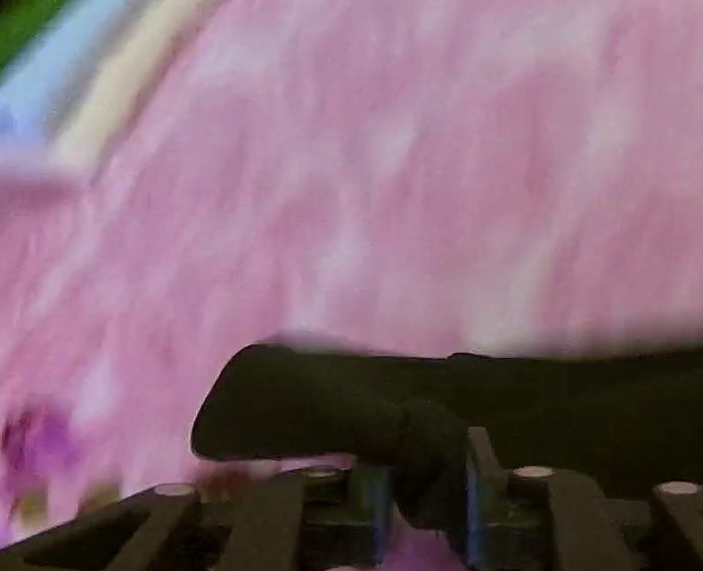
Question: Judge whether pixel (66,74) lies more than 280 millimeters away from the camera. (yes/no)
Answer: yes

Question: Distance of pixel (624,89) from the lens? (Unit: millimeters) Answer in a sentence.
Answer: From the viewpoint of this photo, pixel (624,89) is 286 millimeters away.

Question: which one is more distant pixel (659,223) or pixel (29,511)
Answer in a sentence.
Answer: Of pixel (659,223) and pixel (29,511), the more remote from the camera is pixel (29,511).

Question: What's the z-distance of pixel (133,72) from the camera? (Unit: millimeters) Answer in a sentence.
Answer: The distance from the camera to pixel (133,72) is 409 millimeters.

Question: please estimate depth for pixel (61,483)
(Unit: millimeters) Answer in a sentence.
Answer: Looking through the camera, pixel (61,483) is about 294 millimeters away.

